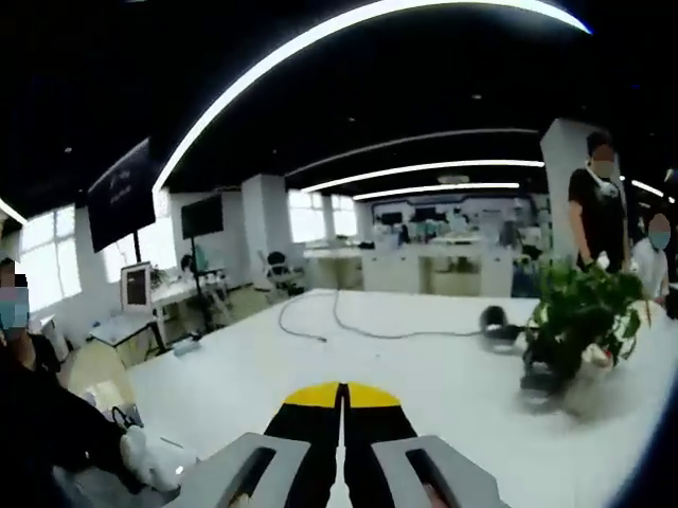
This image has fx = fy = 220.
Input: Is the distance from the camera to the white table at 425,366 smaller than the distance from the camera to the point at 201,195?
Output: yes
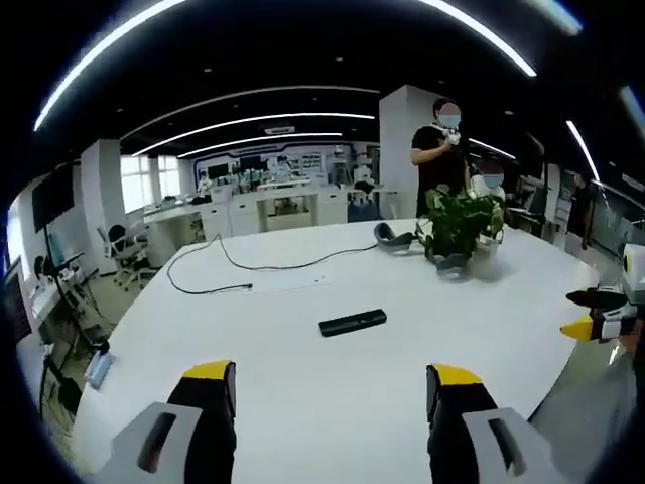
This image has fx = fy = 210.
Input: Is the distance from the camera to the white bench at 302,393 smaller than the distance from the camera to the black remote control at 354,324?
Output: yes
